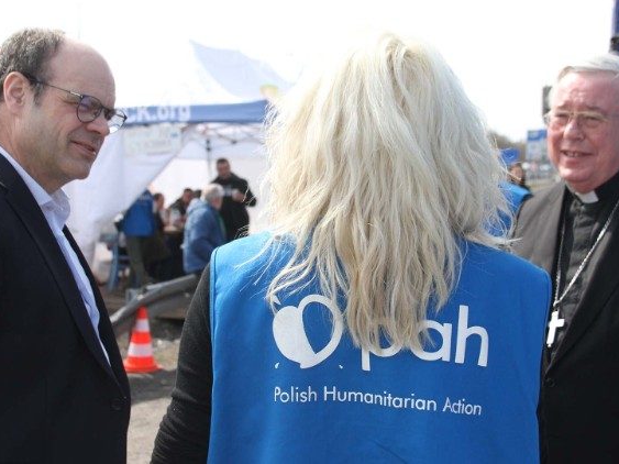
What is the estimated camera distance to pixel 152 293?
8500 millimetres

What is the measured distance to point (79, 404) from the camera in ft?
5.72

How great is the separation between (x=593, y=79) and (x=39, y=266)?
6.68 feet

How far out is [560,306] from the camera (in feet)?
8.73

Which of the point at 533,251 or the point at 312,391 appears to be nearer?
the point at 312,391

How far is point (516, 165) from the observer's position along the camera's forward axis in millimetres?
14018

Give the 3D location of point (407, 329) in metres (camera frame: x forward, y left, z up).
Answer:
(1.38, -0.17, -0.17)

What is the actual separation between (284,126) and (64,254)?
703 millimetres

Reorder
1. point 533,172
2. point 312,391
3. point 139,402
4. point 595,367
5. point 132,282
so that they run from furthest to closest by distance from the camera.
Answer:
1. point 533,172
2. point 132,282
3. point 139,402
4. point 595,367
5. point 312,391

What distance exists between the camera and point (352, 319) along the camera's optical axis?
4.55ft

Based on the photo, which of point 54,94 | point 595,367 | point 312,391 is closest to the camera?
point 312,391

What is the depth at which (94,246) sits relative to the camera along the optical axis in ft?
33.2

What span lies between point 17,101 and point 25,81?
0.18ft

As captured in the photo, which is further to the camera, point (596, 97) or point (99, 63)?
point (596, 97)

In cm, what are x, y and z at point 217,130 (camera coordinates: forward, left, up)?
(1566, 184, 203)

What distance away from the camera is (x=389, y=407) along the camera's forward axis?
4.51 ft

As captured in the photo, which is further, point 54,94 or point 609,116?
point 609,116

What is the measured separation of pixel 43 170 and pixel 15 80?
0.23 m

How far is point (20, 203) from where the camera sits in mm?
1775

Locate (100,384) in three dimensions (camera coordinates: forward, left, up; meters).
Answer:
(1.81, 0.48, -0.35)

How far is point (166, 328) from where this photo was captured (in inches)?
376

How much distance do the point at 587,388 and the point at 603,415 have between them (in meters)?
0.09

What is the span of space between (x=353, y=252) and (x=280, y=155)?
26 cm
